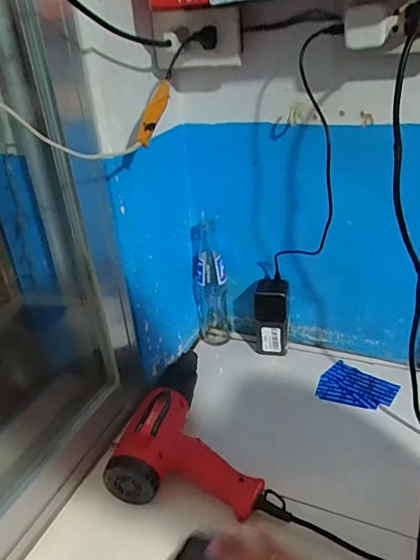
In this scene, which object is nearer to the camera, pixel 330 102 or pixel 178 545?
pixel 178 545

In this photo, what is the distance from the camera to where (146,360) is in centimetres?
76.5

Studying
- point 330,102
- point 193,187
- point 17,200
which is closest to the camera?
point 330,102

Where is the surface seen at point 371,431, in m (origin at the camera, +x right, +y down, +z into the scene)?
(0.232, 0.218, 0.687)

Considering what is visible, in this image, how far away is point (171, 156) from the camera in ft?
2.471

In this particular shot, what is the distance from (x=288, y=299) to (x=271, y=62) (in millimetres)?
384

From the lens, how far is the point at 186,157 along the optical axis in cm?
75.9

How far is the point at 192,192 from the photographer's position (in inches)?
30.73

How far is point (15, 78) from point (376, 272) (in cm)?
57.2

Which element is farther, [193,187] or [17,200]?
[193,187]

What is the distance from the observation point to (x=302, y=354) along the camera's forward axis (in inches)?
32.84

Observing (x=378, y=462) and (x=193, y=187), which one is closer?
(x=378, y=462)

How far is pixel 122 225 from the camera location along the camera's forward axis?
658mm

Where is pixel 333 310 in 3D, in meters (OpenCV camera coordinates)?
(0.209, 0.052, 0.808)

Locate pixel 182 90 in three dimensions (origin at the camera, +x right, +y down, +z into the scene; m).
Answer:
(-0.041, -0.280, 0.711)

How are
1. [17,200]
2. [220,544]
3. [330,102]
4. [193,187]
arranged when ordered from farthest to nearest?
1. [193,187]
2. [17,200]
3. [330,102]
4. [220,544]

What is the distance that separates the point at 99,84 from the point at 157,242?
24.7 centimetres

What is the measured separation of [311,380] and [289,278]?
172mm

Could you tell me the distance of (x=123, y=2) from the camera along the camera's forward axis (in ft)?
1.929

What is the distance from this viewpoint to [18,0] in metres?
0.484

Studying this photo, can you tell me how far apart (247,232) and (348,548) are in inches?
18.45

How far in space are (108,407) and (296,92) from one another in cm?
52.6

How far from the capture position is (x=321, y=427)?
710 mm
